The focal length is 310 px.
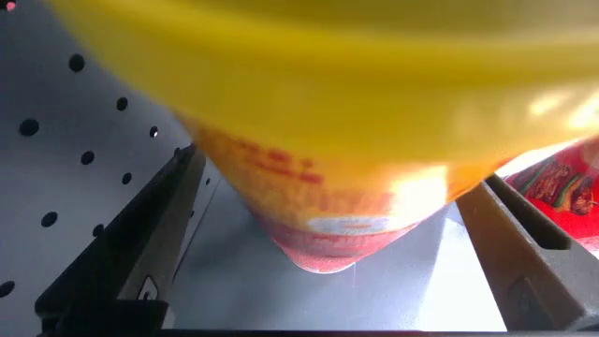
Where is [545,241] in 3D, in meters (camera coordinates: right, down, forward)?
(0.068, 0.019, 0.083)

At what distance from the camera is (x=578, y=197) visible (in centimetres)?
15.3

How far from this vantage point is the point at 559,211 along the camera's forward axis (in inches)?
6.41

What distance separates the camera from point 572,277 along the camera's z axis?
0.228ft

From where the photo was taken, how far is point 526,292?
0.08 m

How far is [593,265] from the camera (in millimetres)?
73

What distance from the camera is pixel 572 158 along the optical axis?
155mm

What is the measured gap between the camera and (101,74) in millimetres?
105

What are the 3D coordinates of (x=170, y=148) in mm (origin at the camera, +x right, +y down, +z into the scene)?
(-65, -12, 154)

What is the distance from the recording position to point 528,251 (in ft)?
0.26

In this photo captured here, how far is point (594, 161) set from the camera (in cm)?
14.7

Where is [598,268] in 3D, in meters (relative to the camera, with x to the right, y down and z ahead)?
(0.072, 0.023, 0.073)
